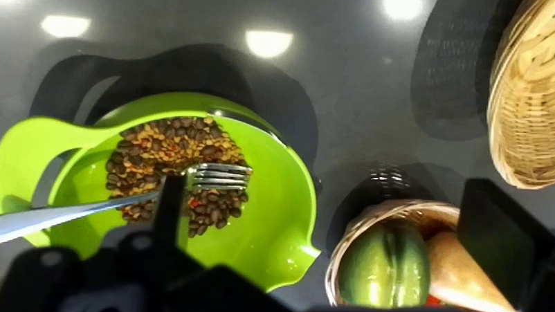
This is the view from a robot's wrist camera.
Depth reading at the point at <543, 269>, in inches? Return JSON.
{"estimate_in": 4.3}
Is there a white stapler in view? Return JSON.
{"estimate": false}
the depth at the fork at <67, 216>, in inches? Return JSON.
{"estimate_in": 12.9}
